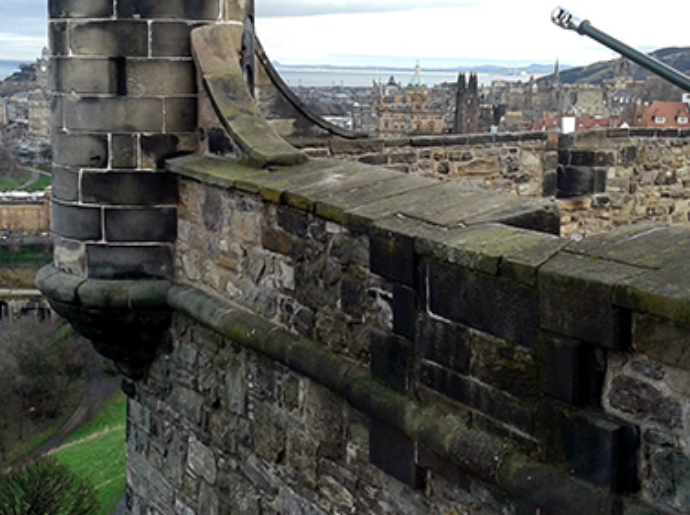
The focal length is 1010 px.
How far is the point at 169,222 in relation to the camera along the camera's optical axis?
5.01 meters

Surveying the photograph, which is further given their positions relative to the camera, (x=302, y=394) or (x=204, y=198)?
(x=204, y=198)

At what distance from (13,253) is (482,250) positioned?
61.6m

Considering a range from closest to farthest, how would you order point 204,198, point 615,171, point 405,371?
point 405,371
point 204,198
point 615,171

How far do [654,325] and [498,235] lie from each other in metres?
0.70

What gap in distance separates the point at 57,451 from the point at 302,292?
109 ft

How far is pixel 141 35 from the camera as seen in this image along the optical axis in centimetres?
479

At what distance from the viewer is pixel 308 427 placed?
391cm

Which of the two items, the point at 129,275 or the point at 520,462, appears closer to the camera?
the point at 520,462

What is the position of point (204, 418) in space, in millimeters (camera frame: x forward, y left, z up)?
(4799, 666, -759)

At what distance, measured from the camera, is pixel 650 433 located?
8.06 ft

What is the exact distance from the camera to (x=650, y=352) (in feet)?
7.88

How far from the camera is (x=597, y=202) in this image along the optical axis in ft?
25.7

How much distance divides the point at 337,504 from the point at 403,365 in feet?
2.60

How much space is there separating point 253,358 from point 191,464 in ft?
3.19

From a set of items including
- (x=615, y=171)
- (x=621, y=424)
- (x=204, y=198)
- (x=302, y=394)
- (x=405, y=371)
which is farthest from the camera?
(x=615, y=171)

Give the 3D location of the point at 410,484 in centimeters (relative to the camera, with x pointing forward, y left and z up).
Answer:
(330, -21, -74)

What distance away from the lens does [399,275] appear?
321 cm

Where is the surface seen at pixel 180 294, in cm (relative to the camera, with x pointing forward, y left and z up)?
(480, 78, -17)

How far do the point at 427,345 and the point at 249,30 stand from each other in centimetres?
252

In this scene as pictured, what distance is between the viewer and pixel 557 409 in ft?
8.72

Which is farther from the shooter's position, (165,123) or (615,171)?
(615,171)

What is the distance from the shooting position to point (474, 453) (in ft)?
9.60
